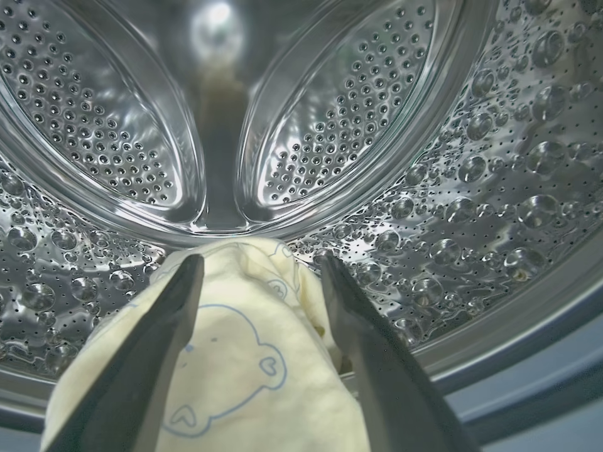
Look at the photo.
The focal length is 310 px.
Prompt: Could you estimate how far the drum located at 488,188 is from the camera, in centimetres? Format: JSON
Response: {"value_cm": 27.8}

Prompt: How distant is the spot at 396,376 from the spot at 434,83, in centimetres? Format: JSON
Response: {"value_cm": 36.0}

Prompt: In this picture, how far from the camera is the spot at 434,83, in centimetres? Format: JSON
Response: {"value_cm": 34.9}

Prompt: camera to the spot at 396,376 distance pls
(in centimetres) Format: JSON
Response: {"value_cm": 6.9}

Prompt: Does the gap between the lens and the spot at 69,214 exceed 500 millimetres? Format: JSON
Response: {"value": false}

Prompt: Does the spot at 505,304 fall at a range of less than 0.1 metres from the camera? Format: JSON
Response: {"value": false}

